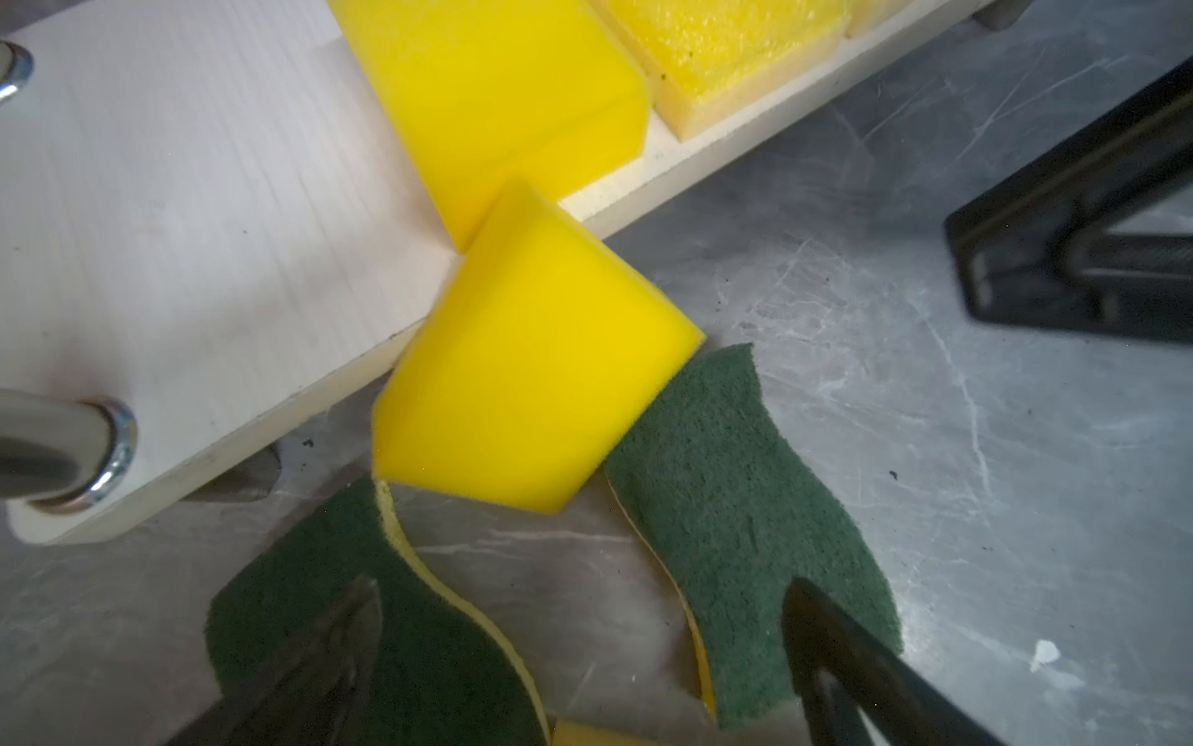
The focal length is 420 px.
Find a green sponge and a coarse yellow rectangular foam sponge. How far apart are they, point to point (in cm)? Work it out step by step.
Green sponge: pixel (735, 514), depth: about 15.0 cm
Coarse yellow rectangular foam sponge: pixel (718, 53), depth: about 13.2 cm
Difference in the image plane: about 14.2 cm
Depth difference = 15.0 - 13.2 = 1.8 cm
Straight-line distance = sqrt(difference in the image plane^2 + depth difference^2) = sqrt(14.2^2 + 1.8^2) = 14.3 cm
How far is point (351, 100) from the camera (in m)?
0.155
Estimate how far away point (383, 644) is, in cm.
13.9
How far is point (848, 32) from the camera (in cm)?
15.5
